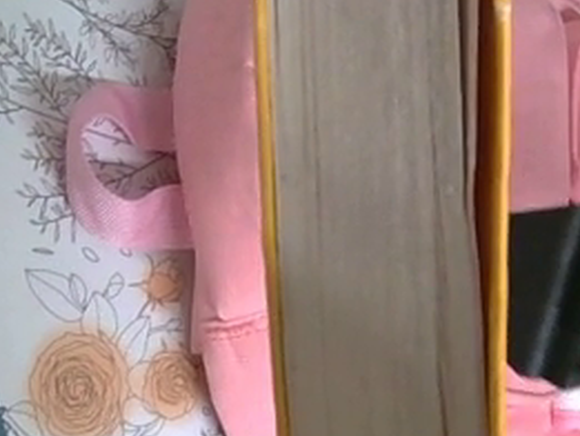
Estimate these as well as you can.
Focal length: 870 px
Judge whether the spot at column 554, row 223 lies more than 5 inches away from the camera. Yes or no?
Yes.
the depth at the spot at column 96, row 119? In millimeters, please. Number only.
331
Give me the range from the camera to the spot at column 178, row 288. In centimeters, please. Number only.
34.7
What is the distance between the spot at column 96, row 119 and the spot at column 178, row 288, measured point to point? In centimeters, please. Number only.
7.0
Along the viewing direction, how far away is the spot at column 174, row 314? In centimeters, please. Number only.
34.2
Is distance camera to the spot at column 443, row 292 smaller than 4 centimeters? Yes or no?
No.
